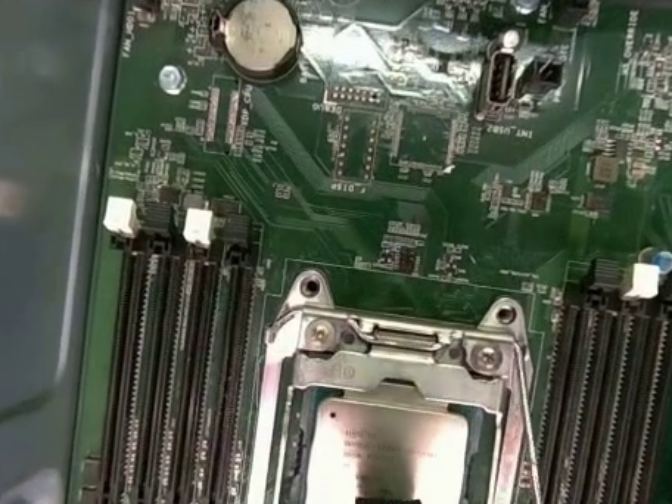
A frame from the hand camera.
Q: Give the depth of pixel (248, 151) relative to the camera.
A: Around 6.6 inches.
Q: Give the depth of pixel (201, 264) relative to the camera.
A: Around 6.4 inches.
Q: Give the depth of pixel (180, 39) relative to the camera.
A: Around 6.6 inches.
Q: Give the depth of pixel (416, 498) relative to the camera.
A: Around 6.1 inches.
